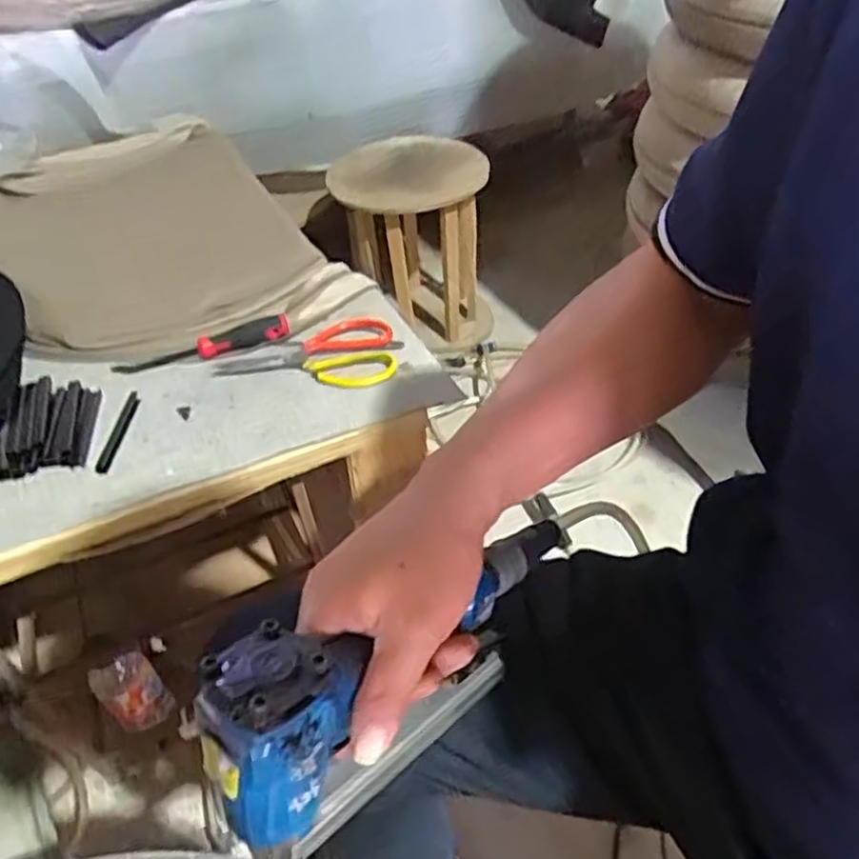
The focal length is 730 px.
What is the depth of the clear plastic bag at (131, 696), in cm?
92.8
